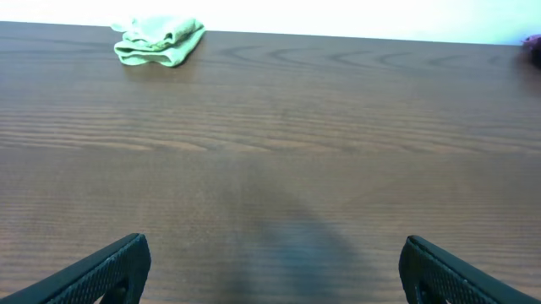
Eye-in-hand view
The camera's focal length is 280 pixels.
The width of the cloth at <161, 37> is 5 in.
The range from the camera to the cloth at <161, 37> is 17 in.
